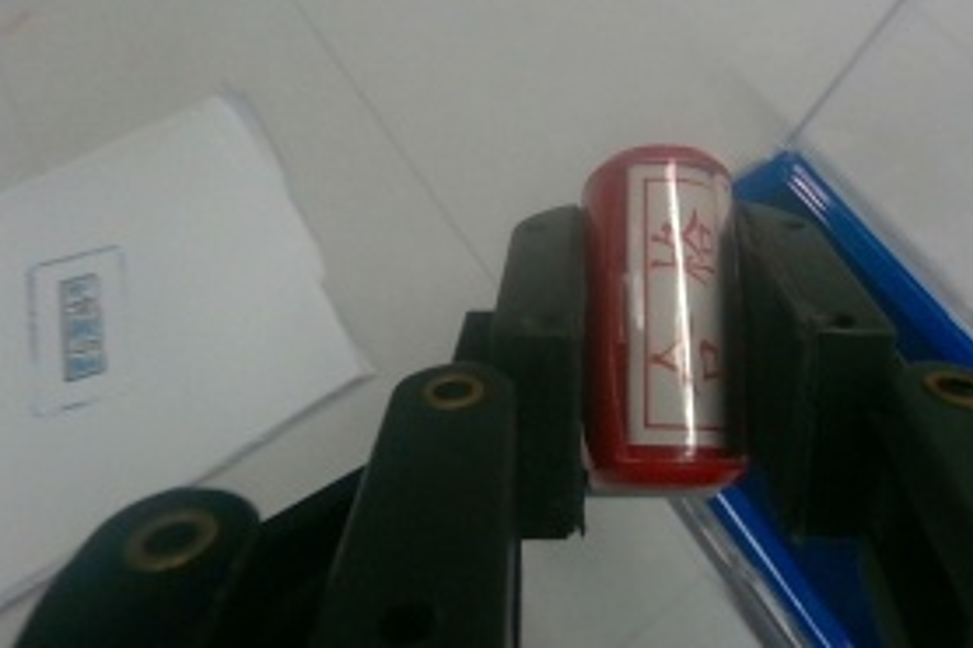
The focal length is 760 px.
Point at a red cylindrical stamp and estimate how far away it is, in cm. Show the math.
Pixel: (656, 201)
Edge pixels: (650, 148), (667, 487)
Size in pixels = sqrt((667 - 650)^2 + (487 - 148)^2) = 339 px
Actual size: about 4.1 cm
Distance from the camera = focal length * actual size / size in pixels = 760 * 4.1 / 339 = 9.2 cm
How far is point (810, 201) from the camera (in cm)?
21.5
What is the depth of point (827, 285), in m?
0.080
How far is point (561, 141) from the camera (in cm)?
24.0
